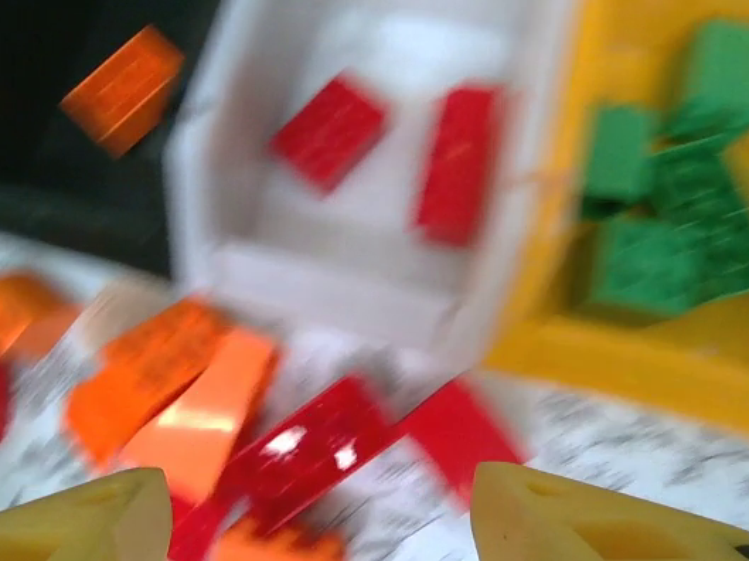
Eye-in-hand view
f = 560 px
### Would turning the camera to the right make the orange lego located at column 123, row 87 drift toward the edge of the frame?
Yes.

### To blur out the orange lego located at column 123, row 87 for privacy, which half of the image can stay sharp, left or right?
Right.

